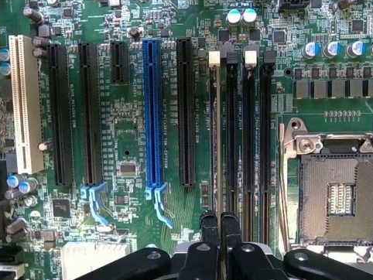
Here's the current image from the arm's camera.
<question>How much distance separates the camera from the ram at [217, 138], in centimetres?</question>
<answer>19</answer>
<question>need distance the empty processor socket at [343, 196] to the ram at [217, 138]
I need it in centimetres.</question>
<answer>9</answer>
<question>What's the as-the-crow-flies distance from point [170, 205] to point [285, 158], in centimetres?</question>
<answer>8</answer>
